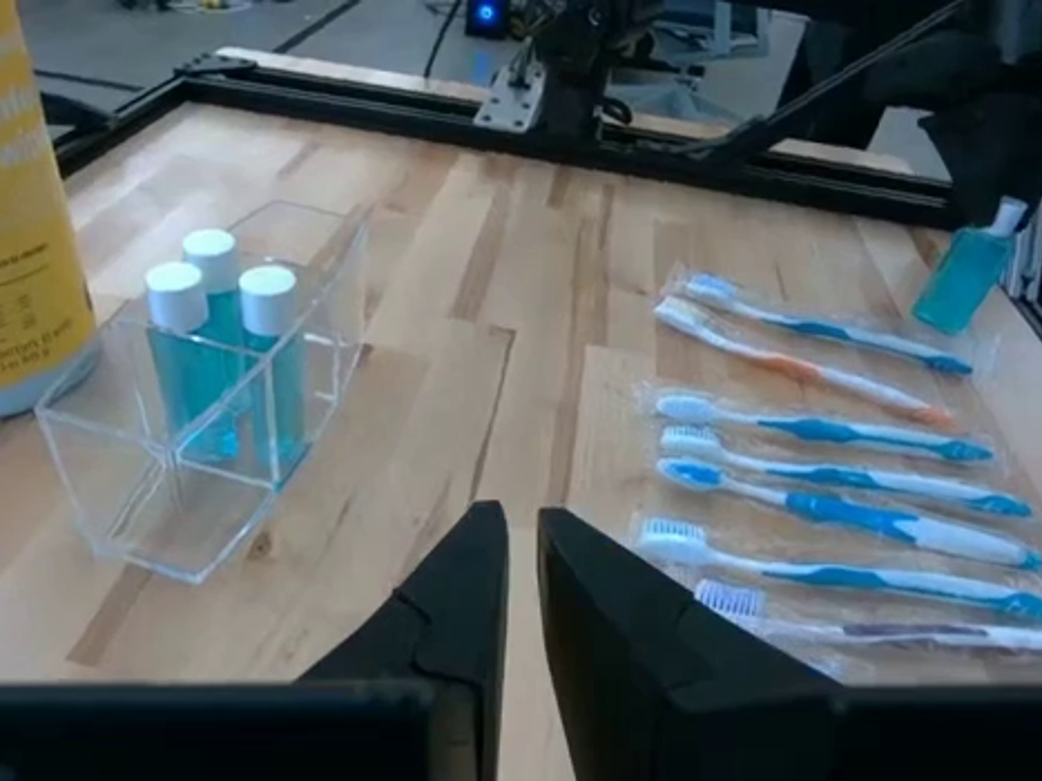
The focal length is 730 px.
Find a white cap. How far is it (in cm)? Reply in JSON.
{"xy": [175, 280], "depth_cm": 29.9}
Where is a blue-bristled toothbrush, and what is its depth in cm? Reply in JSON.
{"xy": [944, 536], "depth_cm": 34.6}
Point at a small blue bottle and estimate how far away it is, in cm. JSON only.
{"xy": [973, 264], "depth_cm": 47.7}
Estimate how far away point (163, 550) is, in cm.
31.1
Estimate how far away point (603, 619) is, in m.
0.073
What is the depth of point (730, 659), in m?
0.062
